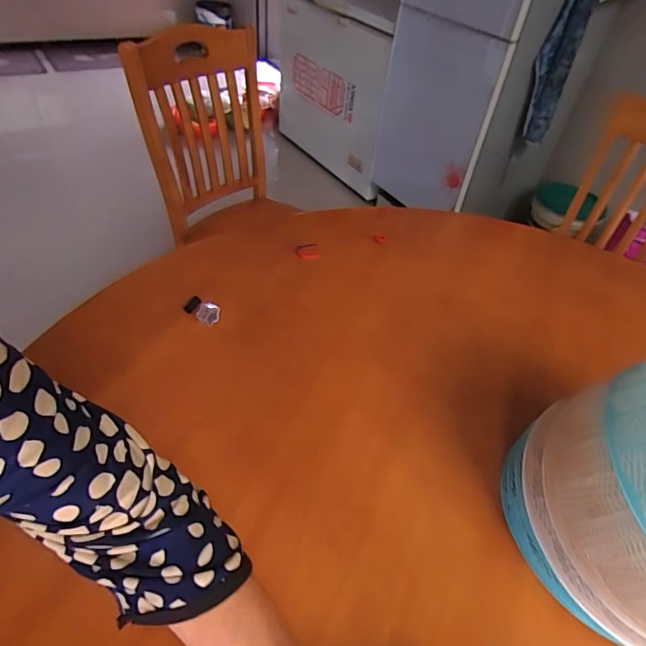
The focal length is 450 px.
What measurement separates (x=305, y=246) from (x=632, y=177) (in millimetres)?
1154

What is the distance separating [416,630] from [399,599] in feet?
0.09

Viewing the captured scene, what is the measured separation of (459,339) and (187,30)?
112.1cm

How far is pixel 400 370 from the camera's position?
605 millimetres

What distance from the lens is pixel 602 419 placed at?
1.203ft

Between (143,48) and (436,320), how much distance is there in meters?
0.96

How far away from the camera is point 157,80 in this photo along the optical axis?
116.8 cm

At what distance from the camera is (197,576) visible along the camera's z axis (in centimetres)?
27.8

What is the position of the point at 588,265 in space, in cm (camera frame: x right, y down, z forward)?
(49.5, -10.6, 83.4)

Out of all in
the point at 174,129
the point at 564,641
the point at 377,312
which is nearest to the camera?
the point at 564,641

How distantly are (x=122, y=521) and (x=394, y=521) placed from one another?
28.0 centimetres

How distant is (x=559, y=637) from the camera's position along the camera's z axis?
0.41 metres

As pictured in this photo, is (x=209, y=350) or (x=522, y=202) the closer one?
(x=209, y=350)

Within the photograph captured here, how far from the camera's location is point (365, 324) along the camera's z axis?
2.177ft

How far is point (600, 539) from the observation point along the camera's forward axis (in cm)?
34.5

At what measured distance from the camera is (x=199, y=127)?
4.318 feet

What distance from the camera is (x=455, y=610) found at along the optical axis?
0.41 metres

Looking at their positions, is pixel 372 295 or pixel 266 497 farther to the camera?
pixel 372 295

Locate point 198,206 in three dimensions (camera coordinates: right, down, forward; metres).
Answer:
(-0.373, -0.350, 1.383)

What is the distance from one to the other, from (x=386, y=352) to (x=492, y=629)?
1.091 feet

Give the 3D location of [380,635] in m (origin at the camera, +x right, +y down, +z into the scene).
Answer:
(0.051, 0.273, 0.387)

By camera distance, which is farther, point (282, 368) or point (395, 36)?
point (395, 36)

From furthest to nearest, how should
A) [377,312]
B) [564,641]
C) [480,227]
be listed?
[480,227] → [377,312] → [564,641]
